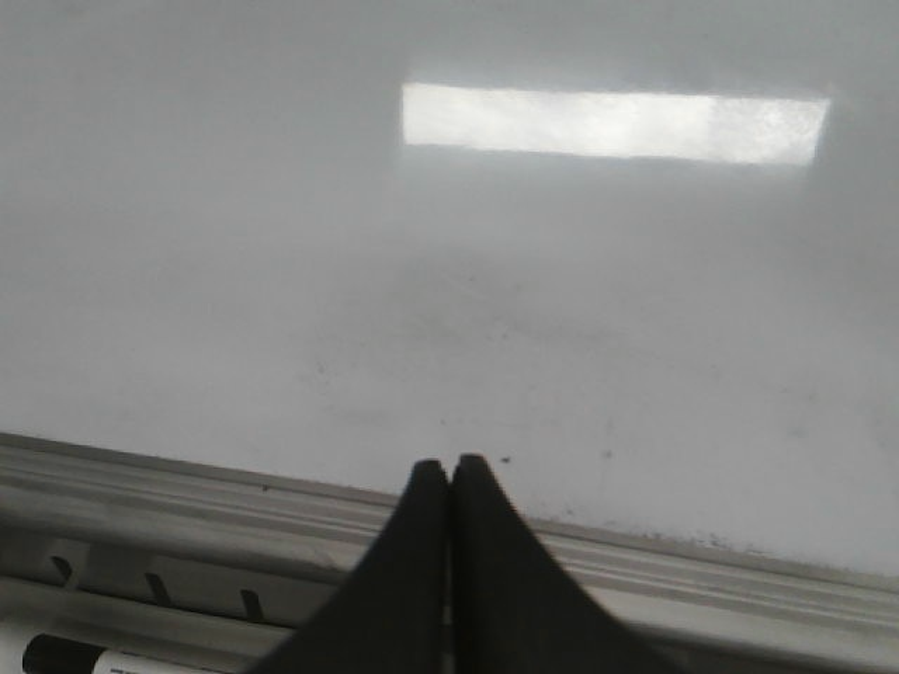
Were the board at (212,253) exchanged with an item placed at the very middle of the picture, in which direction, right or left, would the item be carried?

Left

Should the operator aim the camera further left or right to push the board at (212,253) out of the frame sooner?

Right

